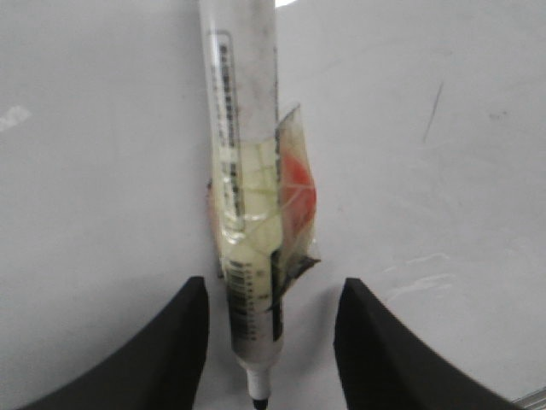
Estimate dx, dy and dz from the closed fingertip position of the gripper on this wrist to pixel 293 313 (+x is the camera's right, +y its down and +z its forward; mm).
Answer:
(7, 8, 21)

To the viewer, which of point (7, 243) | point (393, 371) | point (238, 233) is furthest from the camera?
point (7, 243)

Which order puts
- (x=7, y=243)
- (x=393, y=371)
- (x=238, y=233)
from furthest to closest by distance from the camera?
(x=7, y=243) > (x=238, y=233) > (x=393, y=371)

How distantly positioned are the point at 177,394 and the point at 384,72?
0.300 feet

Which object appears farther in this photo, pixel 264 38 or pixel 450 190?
pixel 450 190

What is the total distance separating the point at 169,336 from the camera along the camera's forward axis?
0.080 meters

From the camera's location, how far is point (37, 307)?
122 mm

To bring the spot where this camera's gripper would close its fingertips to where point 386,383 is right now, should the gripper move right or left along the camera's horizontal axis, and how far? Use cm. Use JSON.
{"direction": "right", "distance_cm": 2.1}

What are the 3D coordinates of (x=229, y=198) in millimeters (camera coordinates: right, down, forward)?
(-9, 2, 91)

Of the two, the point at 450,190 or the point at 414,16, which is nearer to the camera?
the point at 414,16

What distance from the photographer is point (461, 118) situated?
12.2 cm

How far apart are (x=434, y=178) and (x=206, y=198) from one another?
2.69 inches

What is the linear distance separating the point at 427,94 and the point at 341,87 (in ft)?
0.082

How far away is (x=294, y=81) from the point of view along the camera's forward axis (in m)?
0.110

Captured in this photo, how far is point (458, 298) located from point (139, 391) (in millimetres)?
117

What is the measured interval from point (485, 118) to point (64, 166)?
0.117m

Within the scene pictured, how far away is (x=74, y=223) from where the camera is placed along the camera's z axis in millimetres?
115

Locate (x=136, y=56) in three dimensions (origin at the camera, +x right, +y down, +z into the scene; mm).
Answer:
(-33, -32, 103)

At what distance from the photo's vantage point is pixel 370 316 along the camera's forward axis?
0.092m

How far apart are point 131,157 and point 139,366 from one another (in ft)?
0.188

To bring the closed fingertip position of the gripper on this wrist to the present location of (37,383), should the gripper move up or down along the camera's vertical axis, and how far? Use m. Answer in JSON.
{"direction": "down", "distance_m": 0.027}

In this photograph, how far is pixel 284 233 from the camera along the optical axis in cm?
9.8

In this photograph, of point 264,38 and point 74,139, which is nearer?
point 264,38

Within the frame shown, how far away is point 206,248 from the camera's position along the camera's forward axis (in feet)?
0.405

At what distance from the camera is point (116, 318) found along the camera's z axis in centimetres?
12.7

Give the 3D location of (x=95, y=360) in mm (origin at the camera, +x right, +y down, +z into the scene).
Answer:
(-54, 53, 130)

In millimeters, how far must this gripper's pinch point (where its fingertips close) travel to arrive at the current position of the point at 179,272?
30
